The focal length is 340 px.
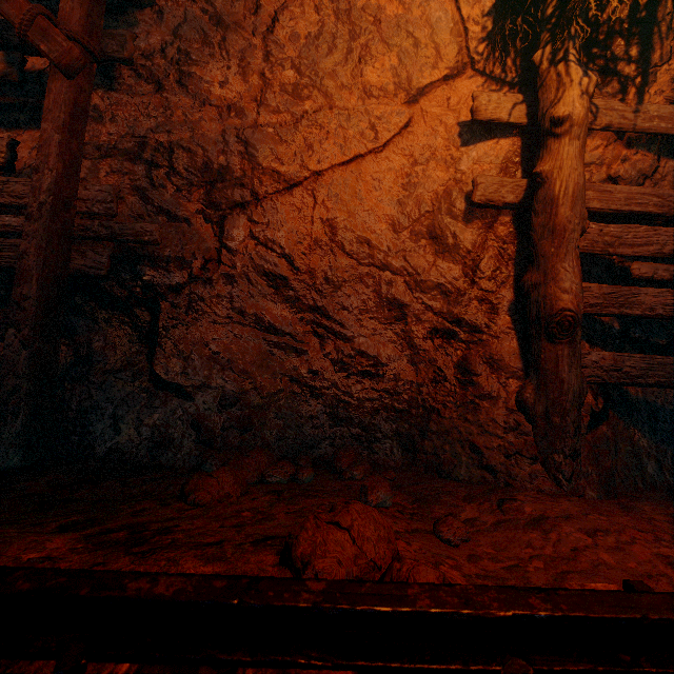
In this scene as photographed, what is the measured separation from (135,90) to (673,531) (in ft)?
16.1

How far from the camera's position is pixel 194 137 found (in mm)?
2957

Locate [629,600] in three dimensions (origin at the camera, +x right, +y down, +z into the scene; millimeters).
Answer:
(650, 587, 750)

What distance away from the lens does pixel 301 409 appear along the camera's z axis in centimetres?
293

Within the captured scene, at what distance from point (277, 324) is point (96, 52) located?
2435mm

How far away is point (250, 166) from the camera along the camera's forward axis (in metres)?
2.91

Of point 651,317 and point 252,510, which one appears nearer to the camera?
point 252,510

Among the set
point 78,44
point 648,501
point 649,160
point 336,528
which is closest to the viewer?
point 336,528

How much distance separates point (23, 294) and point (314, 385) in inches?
85.3

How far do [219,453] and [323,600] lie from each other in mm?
1923

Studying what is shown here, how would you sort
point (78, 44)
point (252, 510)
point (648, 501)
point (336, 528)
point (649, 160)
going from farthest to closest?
1. point (649, 160)
2. point (78, 44)
3. point (648, 501)
4. point (252, 510)
5. point (336, 528)

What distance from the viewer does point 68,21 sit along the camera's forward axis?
242 cm

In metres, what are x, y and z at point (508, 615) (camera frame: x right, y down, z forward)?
(0.35, 0.57, 0.69)

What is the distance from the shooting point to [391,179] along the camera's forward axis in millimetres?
2992

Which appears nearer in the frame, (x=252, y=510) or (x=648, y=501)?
(x=252, y=510)

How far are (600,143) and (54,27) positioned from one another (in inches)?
164

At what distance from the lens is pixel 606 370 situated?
8.39 ft

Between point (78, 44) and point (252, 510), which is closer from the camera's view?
point (252, 510)

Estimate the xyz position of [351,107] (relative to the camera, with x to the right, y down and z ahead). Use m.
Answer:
(0.13, -2.09, 3.07)

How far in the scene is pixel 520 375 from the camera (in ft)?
8.13

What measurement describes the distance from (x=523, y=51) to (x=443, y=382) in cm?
294

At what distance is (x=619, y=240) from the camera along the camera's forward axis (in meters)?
2.65

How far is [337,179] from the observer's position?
2.88 metres
